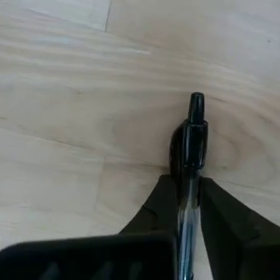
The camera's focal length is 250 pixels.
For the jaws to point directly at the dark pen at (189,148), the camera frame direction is up.
